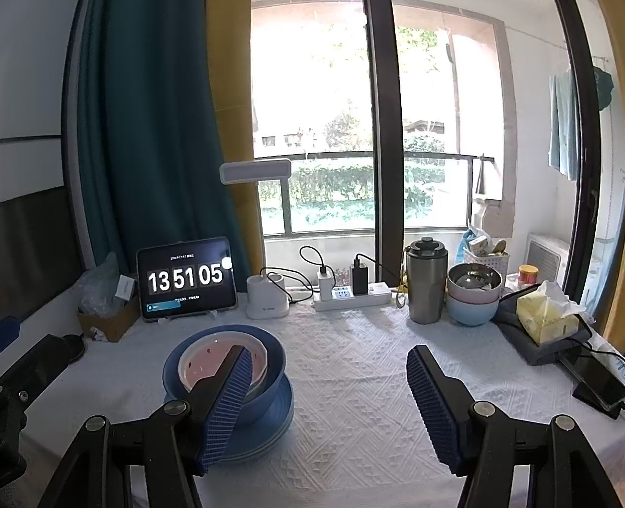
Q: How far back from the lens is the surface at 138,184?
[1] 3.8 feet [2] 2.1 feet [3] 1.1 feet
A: [2] 2.1 feet
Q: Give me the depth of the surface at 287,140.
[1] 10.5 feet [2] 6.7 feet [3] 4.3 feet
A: [2] 6.7 feet
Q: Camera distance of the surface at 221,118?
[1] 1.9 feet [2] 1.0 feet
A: [1] 1.9 feet
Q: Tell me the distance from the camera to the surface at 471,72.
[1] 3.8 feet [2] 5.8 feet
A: [2] 5.8 feet
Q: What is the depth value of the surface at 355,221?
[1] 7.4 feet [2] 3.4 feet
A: [1] 7.4 feet
